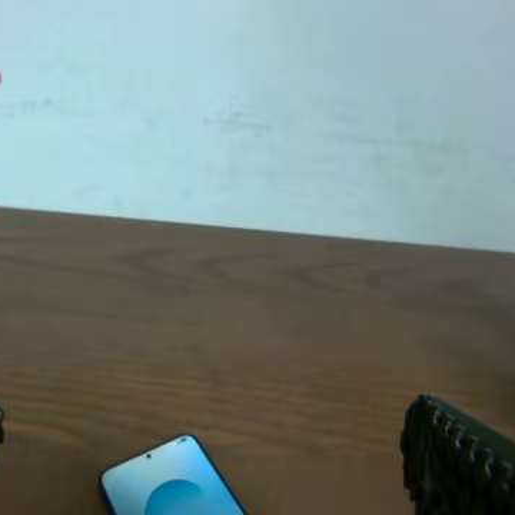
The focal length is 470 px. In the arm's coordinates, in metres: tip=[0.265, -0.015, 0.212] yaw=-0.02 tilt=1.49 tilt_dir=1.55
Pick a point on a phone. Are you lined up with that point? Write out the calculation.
Phone: at (178, 481)
Spot straight below the gripper: below the picture
Gap right in the picture ≈ 0.010 m
Gap up in the picture ≈ 0.126 m
Picture right, in the arm's axes = (cos(yaw), sin(yaw)) = (cos(-0.02), sin(-0.02)) = (1.000, -0.020)
Picture up, in the arm's axes = (-sin(yaw), cos(yaw)) = (0.020, 1.000)
Move = gap right * picture right + gap up * picture up = 0.010 * (1.000, -0.020) + 0.126 * (0.020, 1.000) = (0.013, 0.126) m
New position = tip + move = (0.265, -0.015) + (0.013, 0.126) = (0.278, 0.111) m
Distance to move = sqrt(0.013^2 + 0.126^2) = 0.127 m
Lined up (within 0.02 m)? 0.127 >= 0.02, so no
